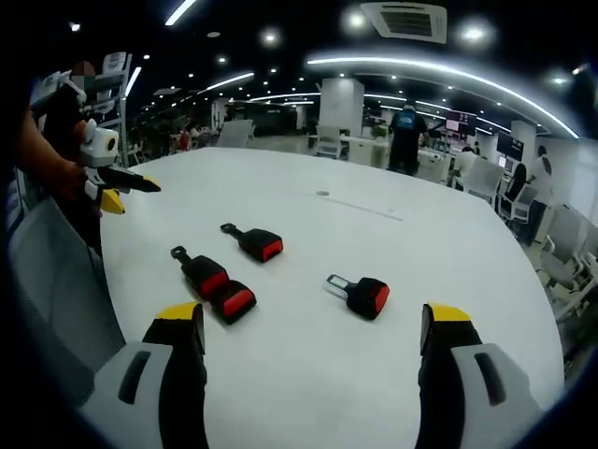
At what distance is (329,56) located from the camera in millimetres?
3626

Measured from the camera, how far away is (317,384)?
0.145 m

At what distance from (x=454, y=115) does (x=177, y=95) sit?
734.4cm

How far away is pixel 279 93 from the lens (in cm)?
537.5

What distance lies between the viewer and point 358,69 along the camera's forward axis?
393.6 centimetres

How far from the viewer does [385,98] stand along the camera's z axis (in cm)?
480.2

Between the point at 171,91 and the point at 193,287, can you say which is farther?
the point at 171,91

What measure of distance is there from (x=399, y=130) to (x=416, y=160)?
0.495 meters

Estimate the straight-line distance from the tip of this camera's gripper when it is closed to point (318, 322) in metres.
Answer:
0.111

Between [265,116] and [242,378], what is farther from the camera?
[265,116]

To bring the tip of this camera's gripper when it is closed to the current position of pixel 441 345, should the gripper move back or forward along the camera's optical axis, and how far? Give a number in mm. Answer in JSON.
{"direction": "back", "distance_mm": 69}

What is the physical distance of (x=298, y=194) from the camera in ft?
1.981

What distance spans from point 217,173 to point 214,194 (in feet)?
0.975

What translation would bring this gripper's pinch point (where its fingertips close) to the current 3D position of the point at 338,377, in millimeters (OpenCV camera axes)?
(30, 96, 26)

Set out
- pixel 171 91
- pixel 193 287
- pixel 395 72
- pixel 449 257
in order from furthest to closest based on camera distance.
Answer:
pixel 171 91 > pixel 395 72 > pixel 449 257 > pixel 193 287

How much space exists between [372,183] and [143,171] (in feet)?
4.797

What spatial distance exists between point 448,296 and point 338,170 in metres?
0.780

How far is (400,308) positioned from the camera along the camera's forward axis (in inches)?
9.13

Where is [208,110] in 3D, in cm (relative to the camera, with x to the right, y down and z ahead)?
(-315.2, -360.5, 516.7)

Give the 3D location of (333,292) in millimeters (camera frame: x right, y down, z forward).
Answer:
(39, 100, 264)

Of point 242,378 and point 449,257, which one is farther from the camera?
point 449,257

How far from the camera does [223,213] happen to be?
0.466 metres

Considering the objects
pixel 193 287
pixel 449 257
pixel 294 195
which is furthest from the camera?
pixel 294 195

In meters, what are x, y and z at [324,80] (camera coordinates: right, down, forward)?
(0.539, -3.924, 4.507)

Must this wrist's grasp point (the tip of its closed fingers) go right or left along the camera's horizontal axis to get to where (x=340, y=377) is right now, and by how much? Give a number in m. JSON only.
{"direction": "right", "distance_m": 0.032}

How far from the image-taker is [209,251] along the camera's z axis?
33.1 centimetres

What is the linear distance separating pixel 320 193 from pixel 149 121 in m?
6.623
